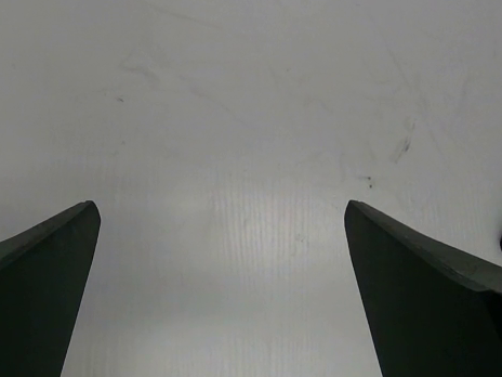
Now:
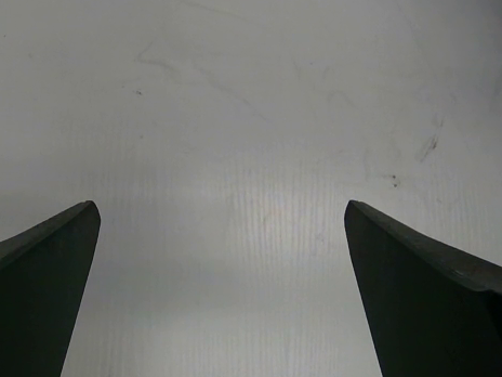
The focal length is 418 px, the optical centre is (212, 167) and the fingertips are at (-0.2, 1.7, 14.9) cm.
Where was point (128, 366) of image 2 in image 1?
[112, 371]
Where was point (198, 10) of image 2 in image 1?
[177, 19]
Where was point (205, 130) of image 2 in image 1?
[185, 136]
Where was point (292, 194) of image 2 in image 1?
[272, 197]
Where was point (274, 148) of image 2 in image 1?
[253, 153]
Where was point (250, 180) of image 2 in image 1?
[230, 184]
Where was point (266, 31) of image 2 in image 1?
[244, 40]
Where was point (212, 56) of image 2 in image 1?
[192, 64]
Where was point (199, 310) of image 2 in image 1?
[182, 314]
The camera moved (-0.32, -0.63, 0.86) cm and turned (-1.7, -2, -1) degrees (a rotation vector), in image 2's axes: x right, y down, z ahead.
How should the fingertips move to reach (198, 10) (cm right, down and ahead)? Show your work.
In image 1: (177, 19)
Lens distortion: small
With the camera's turn undone = (177, 19) rotated by (1.7, 2, 1) degrees = (194, 5)
Disparity in y = 5 - 10 = -5 px, too small to triangulate
Estimated depth ≈ 33.1 cm
Right of the camera ≈ -1.1 cm
Down from the camera ≈ -12.6 cm
Offset = (right, down, depth) - fingertips = (-1.1, -12.6, 33.1) - (-0.2, 1.7, 14.9) = (-0.9, -14.3, 18.2) cm
Would the fingertips close on that exact spot? no
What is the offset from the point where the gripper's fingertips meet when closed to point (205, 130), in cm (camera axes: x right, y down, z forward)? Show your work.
In image 1: (185, 136)
Lens distortion: small
With the camera's turn undone = (185, 136) rotated by (1.7, 2, 1) degrees = (200, 123)
Disparity in y = 123 - 130 = -7 px, too small to triangulate
Estimated depth ≈ 32.0 cm
Right of the camera = (x - centre x) · depth / focal length = (205 - 212) · 32.0 / 418 = -0.5 cm
Down from the camera = (y - centre y) · depth / focal length = (130 - 167) · 32.0 / 418 = -2.8 cm
Offset = (right, down, depth) - fingertips = (-0.5, -2.8, 32.0) - (-0.2, 1.7, 14.9) = (-0.3, -4.5, 17.1) cm
Would the fingertips close on that exact spot? no
